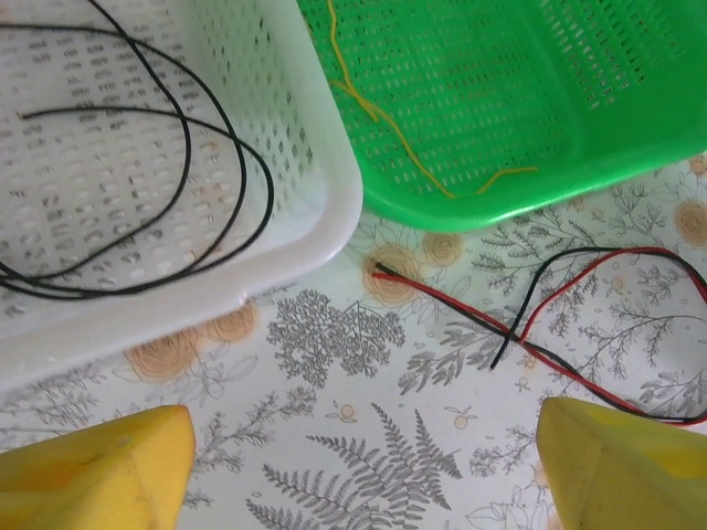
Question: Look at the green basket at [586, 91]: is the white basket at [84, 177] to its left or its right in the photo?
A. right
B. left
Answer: B

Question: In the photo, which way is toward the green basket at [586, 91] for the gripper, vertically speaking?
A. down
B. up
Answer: B

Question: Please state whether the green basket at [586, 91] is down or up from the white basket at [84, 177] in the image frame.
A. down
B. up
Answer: B

